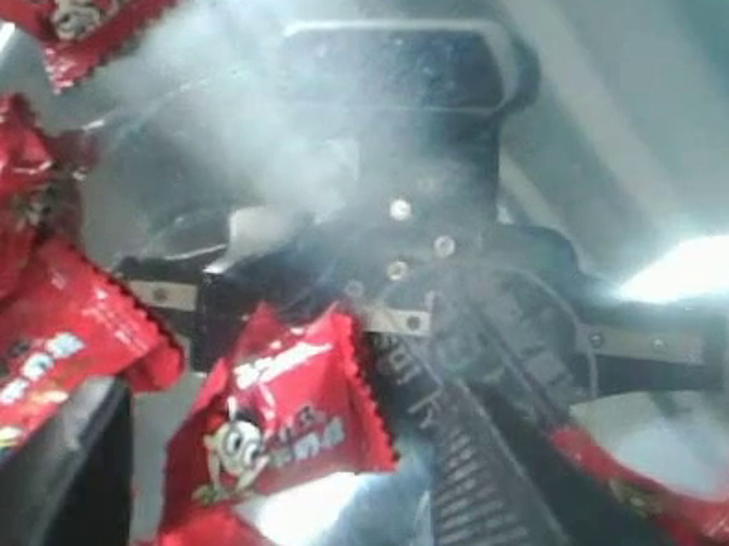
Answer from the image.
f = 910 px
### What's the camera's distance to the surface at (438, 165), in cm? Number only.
14.4

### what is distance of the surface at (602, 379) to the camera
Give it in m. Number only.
0.149

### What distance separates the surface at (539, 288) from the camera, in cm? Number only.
14.7

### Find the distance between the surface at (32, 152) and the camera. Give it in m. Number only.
0.141

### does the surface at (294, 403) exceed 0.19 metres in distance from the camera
No.

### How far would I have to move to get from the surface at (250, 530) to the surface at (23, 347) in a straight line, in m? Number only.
0.048

